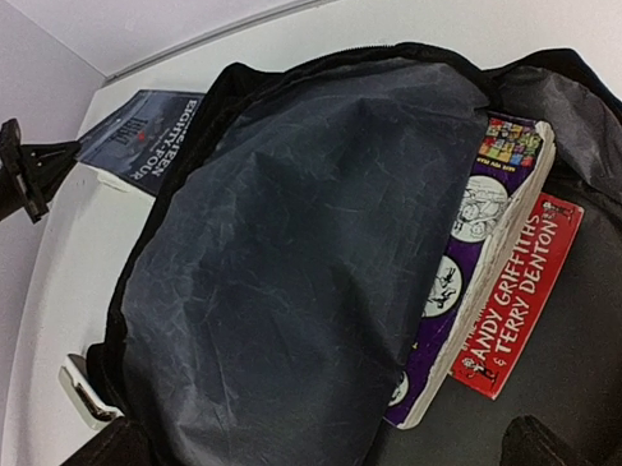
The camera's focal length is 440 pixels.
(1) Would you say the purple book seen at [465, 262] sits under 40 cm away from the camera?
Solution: Yes.
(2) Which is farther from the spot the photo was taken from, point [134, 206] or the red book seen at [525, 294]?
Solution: Point [134, 206].
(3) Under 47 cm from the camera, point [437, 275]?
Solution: Yes.
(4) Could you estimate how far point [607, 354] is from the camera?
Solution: 21.1 cm.
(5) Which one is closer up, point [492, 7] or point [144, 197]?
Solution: Point [492, 7].
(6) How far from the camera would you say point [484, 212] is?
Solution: 24.1 cm.
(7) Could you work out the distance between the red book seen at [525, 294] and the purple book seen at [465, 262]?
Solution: 4.4 cm.
